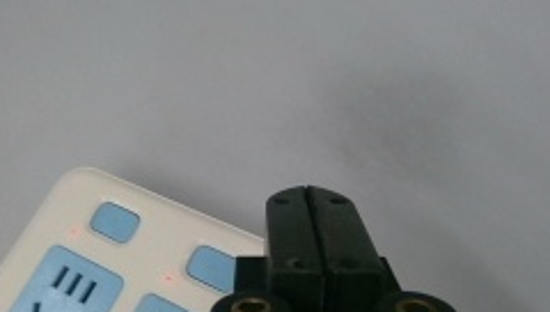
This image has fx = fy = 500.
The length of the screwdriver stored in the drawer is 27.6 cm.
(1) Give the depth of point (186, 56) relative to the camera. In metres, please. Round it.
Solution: 0.24 m
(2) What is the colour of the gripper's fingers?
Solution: Black
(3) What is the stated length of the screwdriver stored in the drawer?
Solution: The stated length of the screwdriver is 27.6 cm.
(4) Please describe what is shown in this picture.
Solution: A closed black gripper is positioned over a plain grey surface, beside a pale object with rounded corners and blue parts that resembles a power strip.
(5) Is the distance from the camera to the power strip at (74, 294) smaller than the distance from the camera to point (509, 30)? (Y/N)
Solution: Y
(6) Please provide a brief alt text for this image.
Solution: Robot gripper beside a pale, blue-accented device
